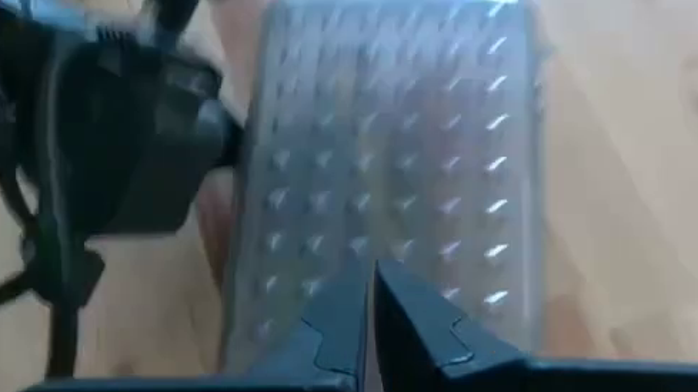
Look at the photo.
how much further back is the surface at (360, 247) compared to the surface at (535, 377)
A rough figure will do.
156 millimetres
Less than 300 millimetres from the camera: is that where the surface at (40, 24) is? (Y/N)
Y
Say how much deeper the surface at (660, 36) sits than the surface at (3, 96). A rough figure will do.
119 millimetres
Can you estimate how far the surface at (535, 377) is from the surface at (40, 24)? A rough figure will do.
166 millimetres
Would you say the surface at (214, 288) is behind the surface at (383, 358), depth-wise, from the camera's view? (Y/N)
Y
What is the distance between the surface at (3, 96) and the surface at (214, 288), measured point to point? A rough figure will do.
144 millimetres
